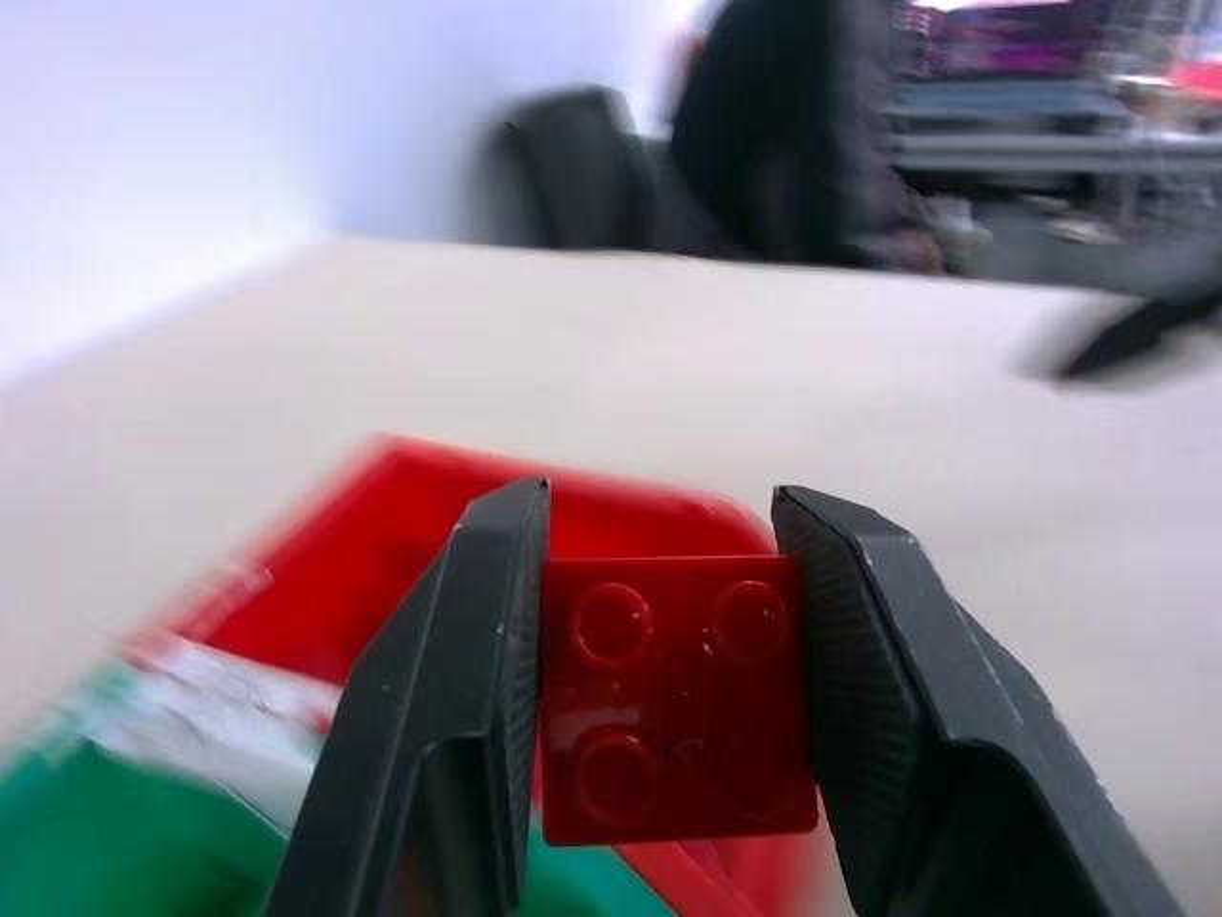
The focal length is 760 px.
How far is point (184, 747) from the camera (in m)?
0.187
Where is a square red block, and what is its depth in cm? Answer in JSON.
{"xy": [678, 698], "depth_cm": 8.5}
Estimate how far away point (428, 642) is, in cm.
6.6
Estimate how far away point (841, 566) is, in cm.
7.7
